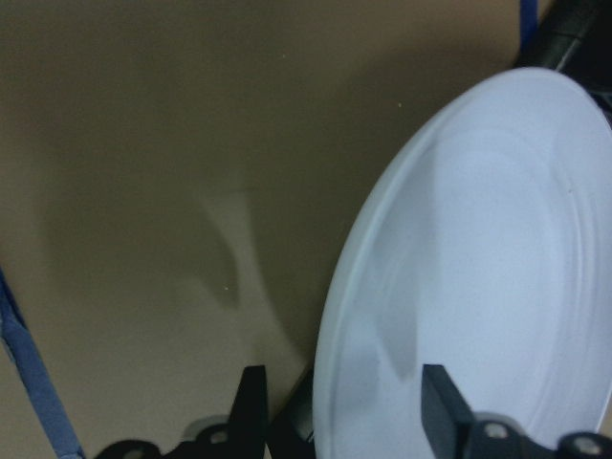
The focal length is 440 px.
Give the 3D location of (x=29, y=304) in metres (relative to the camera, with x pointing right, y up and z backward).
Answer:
(-0.104, -0.027, -0.164)

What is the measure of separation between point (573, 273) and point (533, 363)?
0.05 m

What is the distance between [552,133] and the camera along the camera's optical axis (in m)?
0.18

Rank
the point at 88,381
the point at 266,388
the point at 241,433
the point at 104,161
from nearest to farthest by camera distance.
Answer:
1. the point at 241,433
2. the point at 266,388
3. the point at 104,161
4. the point at 88,381

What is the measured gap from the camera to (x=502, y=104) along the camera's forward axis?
0.16m

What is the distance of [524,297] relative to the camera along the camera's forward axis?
219 millimetres

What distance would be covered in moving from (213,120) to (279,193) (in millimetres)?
39

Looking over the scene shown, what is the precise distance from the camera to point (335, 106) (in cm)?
18.1

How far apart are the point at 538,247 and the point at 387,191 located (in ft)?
0.38

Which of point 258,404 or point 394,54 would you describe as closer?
point 258,404

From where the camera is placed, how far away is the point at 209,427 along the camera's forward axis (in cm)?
11.5

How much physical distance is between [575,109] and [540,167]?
0.03 meters

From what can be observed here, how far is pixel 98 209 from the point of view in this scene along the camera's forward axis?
0.16 m

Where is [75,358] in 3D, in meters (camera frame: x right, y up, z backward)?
(-0.092, -0.050, -0.175)

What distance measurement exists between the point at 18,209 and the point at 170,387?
3.70 inches

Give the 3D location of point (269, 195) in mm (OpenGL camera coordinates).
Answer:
(-16, 15, -183)

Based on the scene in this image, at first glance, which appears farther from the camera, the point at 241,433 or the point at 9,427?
the point at 9,427

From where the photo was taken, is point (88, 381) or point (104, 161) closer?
point (104, 161)

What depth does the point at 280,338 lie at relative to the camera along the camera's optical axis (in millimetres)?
204

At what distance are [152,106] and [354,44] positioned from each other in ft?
0.27

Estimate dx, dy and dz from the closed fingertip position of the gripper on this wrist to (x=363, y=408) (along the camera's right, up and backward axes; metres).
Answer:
(0.011, -0.018, -0.027)

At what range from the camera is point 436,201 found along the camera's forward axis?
0.18m

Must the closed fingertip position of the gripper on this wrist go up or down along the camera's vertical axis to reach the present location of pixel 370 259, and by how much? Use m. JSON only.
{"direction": "up", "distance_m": 0.046}

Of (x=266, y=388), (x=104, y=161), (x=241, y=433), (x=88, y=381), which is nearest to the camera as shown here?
(x=241, y=433)

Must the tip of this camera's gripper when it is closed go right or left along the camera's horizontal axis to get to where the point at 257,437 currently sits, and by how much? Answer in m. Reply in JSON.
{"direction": "left", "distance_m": 0.025}

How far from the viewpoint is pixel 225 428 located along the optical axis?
0.12m

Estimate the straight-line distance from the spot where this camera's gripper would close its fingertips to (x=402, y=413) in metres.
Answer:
0.06
